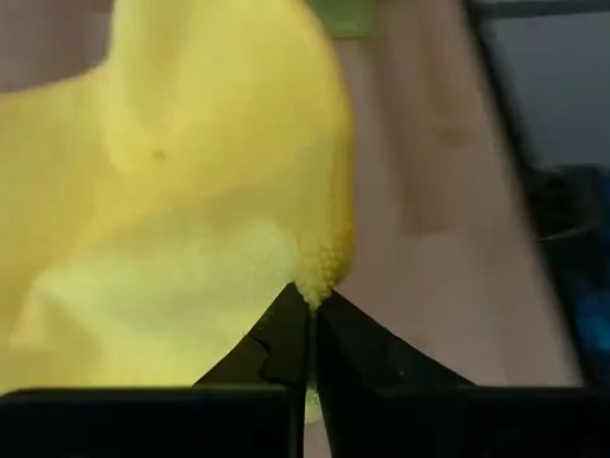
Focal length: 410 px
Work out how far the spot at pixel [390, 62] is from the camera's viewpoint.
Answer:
Around 14.1 inches
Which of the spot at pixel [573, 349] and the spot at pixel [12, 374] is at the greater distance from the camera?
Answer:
The spot at pixel [573, 349]
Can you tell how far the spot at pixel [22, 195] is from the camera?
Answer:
Around 10.4 inches
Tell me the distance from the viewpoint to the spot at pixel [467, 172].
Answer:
Around 13.3 inches
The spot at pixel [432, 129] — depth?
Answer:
Around 13.6 inches
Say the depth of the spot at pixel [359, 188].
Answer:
Around 12.6 inches
